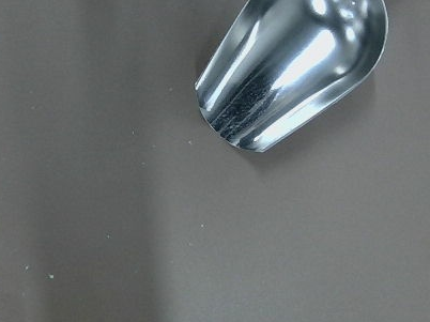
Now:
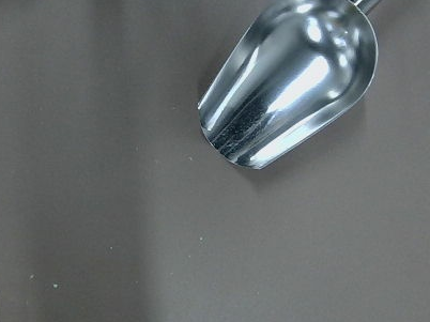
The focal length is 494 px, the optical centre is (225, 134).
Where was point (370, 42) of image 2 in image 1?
[380, 13]
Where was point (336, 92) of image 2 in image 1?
[343, 68]
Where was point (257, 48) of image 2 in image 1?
[258, 22]
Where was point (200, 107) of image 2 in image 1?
[198, 87]
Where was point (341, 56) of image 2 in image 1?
[348, 29]
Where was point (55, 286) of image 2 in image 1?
[51, 277]
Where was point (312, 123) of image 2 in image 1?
[318, 102]
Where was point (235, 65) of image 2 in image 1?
[235, 41]
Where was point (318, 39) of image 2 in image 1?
[323, 11]
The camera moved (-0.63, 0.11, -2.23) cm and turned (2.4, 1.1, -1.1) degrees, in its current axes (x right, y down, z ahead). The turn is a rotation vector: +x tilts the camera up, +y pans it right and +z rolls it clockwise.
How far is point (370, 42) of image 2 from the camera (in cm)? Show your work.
Same point in image 1: (380, 13)
Lens distortion: small
With the camera's turn undone = (380, 13) rotated by (-2.4, -1.1, 1.1) degrees = (370, 38)
Disparity in y = 38 - 42 = -4 px, too small to triangulate
Depth by eye ≈ 35.9 cm
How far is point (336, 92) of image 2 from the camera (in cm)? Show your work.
Same point in image 1: (343, 68)
Lens distortion: small
With the camera's turn undone = (343, 68) rotated by (-2.4, -1.1, 1.1) degrees = (334, 91)
Disparity in x = 334 - 336 = -2 px, too small to triangulate
Depth by eye ≈ 37.1 cm
